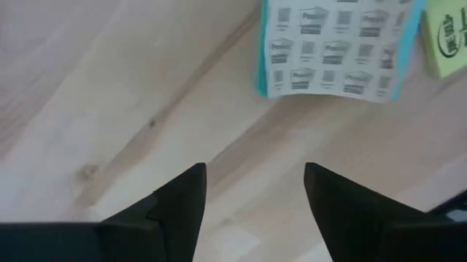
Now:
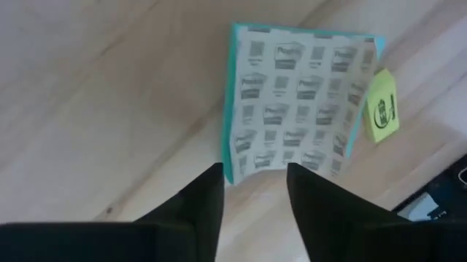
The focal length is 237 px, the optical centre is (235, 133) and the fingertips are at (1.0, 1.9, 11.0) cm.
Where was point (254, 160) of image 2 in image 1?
[291, 78]
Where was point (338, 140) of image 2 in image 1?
[387, 53]
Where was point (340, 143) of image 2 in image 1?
[388, 54]
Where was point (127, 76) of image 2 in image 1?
out of view
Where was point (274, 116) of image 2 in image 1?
[312, 24]
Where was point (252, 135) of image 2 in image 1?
[289, 45]
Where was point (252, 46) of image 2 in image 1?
out of view
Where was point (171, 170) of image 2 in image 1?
[208, 85]
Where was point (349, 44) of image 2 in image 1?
out of view
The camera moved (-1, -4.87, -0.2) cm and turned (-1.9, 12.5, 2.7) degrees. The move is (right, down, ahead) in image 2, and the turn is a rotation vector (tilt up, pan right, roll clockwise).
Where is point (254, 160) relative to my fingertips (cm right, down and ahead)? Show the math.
In image 1: (291, 78)
Lens distortion: small
With the camera's turn undone = (291, 78) rotated by (1.9, -12.5, -2.7) degrees = (236, 70)
Parallax in y = 70 - 160 = -90 px
Pixels from centre = 70 - 133 = -63 px
Depth = (focal length * move down - pixels from centre * move ahead) / parallax = (237 * (-4.87) - (-63) * (-0.2)) / (-90) = (-1154.19 - 12.6) / (-90) = -1166.79 / (-90) = 13.0 cm
Right of the camera = (x - centre x) * depth / focal length = (254 - 235) * 13.0 / 237 = 1.0 cm
Down from the camera = (y - centre y) * depth / focal length = (160 - 133) * 13.0 / 237 = 1.5 cm
Offset = (right, down, depth) - fingertips = (1.0, 1.5, 13.0) - (1.0, 1.9, 11.0) = (0.0, -0.4, 2.0) cm
Would closing now pinch that exact spot? no
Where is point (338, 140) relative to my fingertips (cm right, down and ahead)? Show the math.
In image 1: (387, 53)
Lens distortion: small
With the camera's turn undone = (387, 53) rotated by (1.9, -12.5, -2.7) degrees = (320, 48)
Parallax in y = 48 - 140 = -92 px
Pixels from centre = 48 - 133 = -85 px
Depth = (focal length * move down - pixels from centre * move ahead) / parallax = (237 * (-4.87) - (-85) * (-0.2)) / (-92) = (-1154.19 - 17) / (-92) = -1171.19 / (-92) = 12.7 cm
Right of the camera = (x - centre x) * depth / focal length = (338 - 235) * 12.7 / 237 = 5.5 cm
Down from the camera = (y - centre y) * depth / focal length = (140 - 133) * 12.7 / 237 = 0.4 cm
Offset = (right, down, depth) - fingertips = (5.5, 0.4, 12.7) - (1.0, 1.9, 11.0) = (4.5, -1.5, 1.7) cm
Would closing now pinch that exact spot? no
